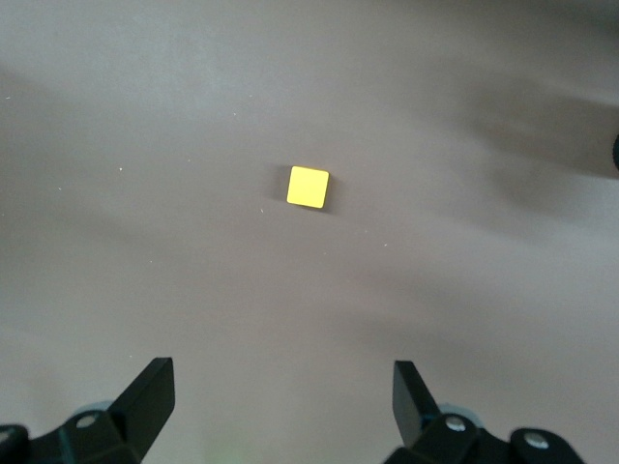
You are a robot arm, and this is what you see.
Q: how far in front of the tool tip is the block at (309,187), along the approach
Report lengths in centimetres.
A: 35.3
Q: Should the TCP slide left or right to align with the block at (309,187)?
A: right
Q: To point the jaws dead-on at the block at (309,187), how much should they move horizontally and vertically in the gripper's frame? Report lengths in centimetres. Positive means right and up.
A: [1.2, 8.2]
